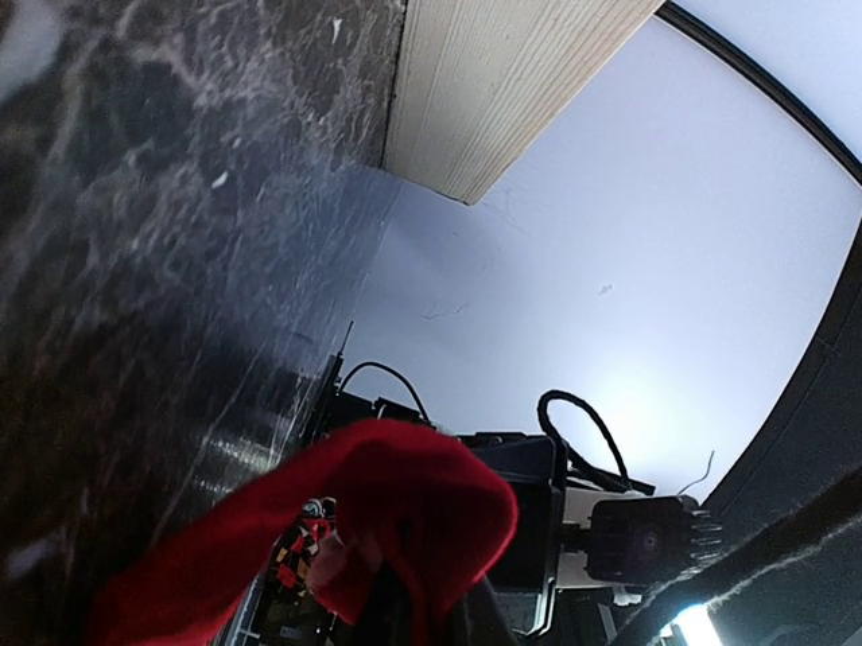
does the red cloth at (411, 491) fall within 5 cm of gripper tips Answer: Yes.
